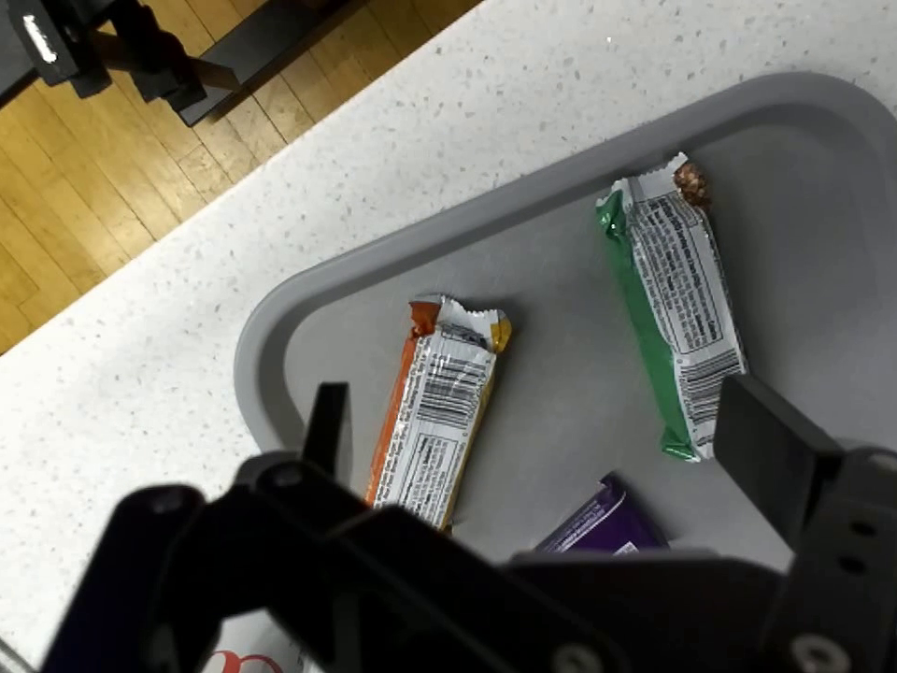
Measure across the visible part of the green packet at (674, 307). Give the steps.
Physical size ≈ 13.2 cm
Opposite edges: (645, 174), (708, 457)
Apparent size = √((708 - 645)² + (457 - 174)²) = 290 px
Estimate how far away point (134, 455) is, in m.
0.35
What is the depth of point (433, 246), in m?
0.29
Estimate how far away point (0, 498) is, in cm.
35.8
